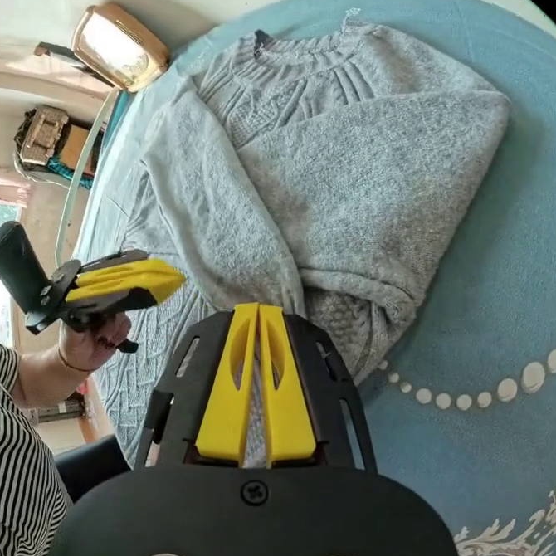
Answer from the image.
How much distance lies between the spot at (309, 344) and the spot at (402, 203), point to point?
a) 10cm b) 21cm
a
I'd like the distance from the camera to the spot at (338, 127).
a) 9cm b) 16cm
b
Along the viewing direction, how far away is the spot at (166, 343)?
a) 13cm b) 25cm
b
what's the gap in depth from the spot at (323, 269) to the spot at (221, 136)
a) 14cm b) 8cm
b
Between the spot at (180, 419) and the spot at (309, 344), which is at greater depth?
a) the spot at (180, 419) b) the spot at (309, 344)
b
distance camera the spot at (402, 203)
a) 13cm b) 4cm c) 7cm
a
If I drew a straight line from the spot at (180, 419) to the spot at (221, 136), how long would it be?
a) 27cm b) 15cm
a
